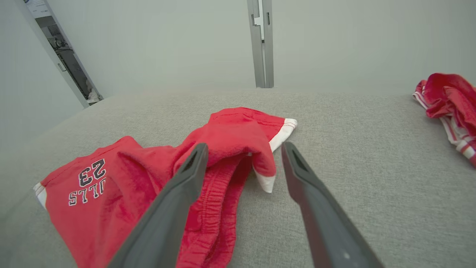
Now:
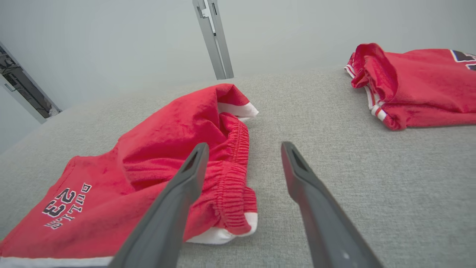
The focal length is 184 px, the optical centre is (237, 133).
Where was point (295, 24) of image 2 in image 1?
[348, 42]
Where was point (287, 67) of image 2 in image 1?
[331, 84]
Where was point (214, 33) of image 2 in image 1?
[262, 40]
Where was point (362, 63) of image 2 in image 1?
[440, 93]
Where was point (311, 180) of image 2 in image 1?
on the gripper
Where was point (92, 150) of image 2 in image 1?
[148, 141]
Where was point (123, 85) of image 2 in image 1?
[163, 80]
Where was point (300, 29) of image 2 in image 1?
[352, 47]
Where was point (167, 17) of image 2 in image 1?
[219, 20]
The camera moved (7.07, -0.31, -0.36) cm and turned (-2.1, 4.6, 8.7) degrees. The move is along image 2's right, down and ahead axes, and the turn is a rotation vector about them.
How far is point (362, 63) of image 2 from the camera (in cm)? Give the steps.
Same point in image 1: (440, 93)
Lens distortion: too large to triangulate
Depth ≈ 29.5 cm
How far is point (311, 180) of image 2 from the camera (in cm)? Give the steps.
Same point in image 1: it moves with the camera, so can't triangulate
Depth ≈ 8.0 cm
